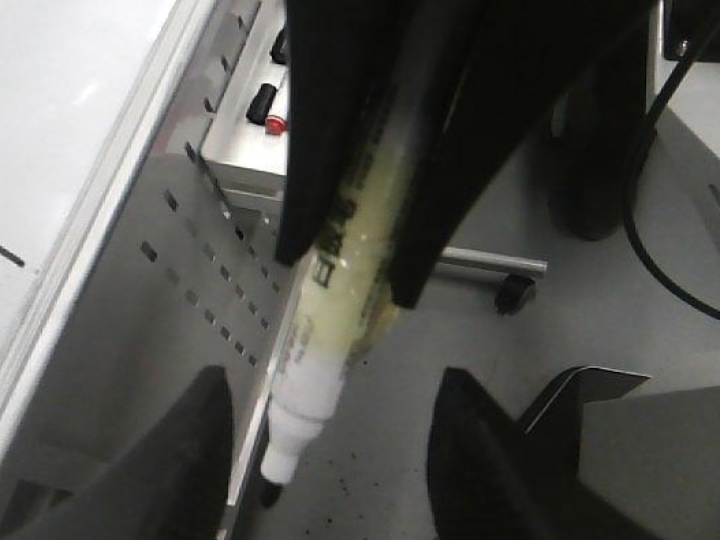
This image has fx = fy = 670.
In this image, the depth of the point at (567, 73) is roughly 10.7 cm.
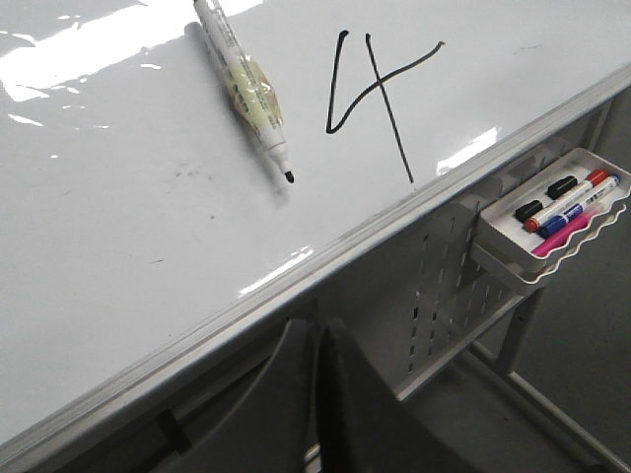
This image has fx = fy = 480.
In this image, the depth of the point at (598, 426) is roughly 106.9 cm.
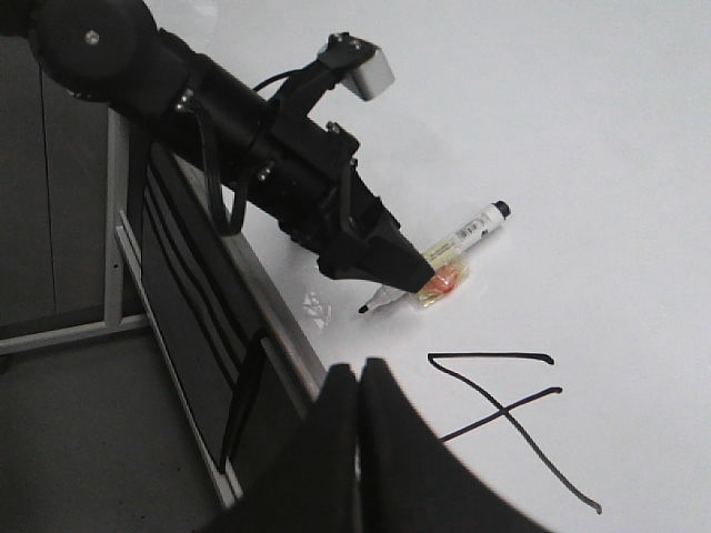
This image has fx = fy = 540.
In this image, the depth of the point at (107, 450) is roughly 116.9 cm.
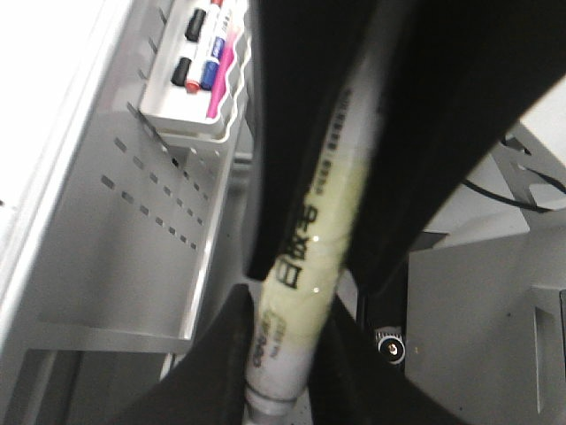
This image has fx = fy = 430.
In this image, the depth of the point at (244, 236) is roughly 9.5 cm.
